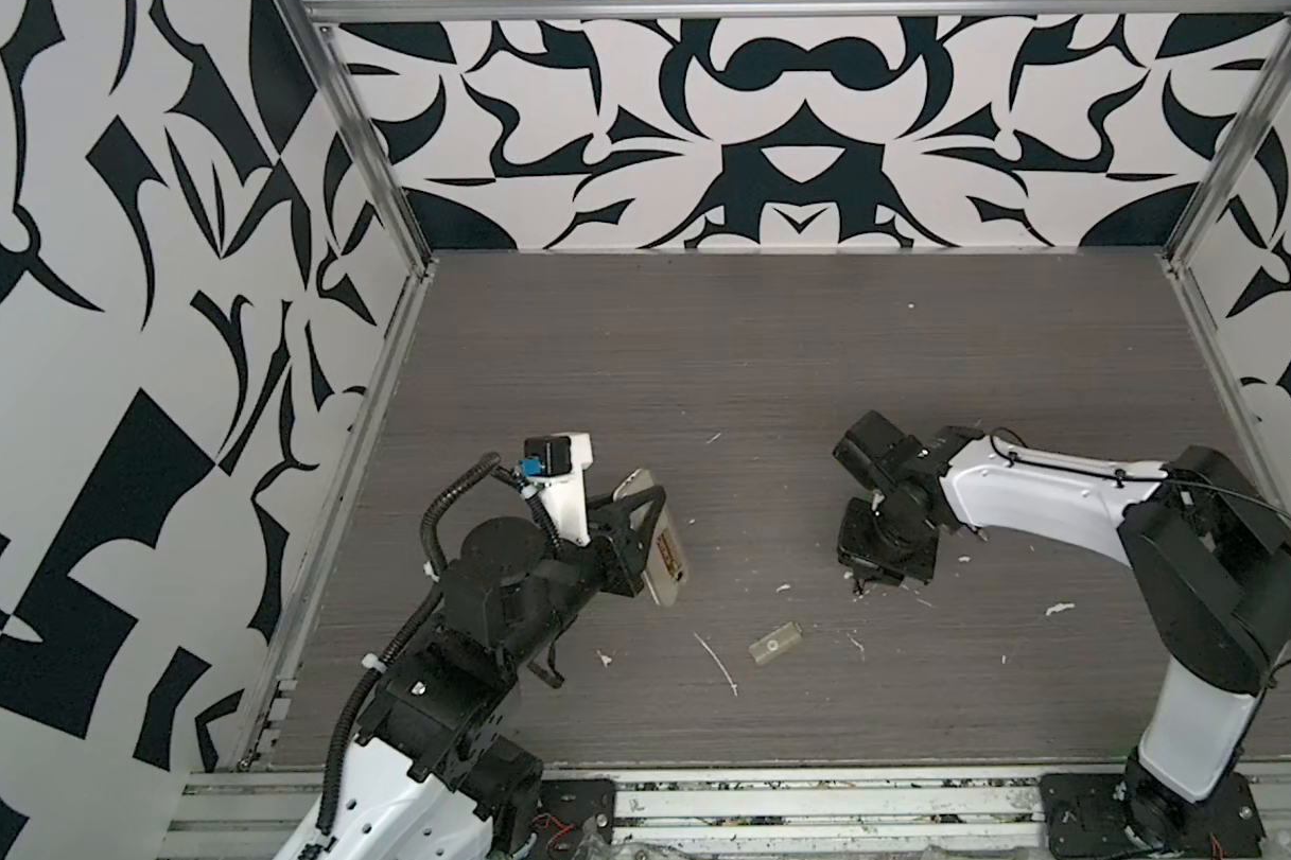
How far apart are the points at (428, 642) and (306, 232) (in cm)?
63.2
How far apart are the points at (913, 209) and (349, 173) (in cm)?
80.2
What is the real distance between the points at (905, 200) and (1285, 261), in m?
0.503
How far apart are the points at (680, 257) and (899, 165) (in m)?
0.356
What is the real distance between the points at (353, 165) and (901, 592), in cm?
90.7
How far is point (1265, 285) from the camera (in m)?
1.085
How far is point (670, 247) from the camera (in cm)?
126.6
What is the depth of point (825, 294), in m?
1.236
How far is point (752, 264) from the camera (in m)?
1.248
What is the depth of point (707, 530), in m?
0.950
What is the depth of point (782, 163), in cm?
115.8
